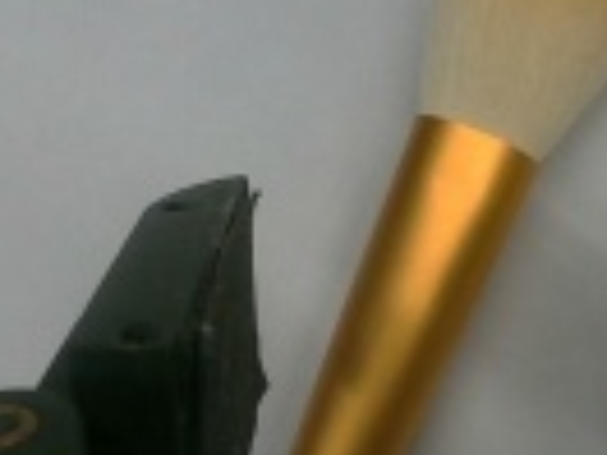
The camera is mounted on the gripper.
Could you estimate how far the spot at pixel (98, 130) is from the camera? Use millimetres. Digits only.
139
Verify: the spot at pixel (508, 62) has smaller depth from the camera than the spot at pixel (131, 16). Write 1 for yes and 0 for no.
1
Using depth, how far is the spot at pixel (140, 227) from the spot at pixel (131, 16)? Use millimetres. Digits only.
54
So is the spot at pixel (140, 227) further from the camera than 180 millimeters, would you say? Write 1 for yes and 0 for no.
0
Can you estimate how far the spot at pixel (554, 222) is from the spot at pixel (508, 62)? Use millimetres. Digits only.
21
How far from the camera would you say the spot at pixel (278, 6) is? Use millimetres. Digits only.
136
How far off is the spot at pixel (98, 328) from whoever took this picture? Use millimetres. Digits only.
78
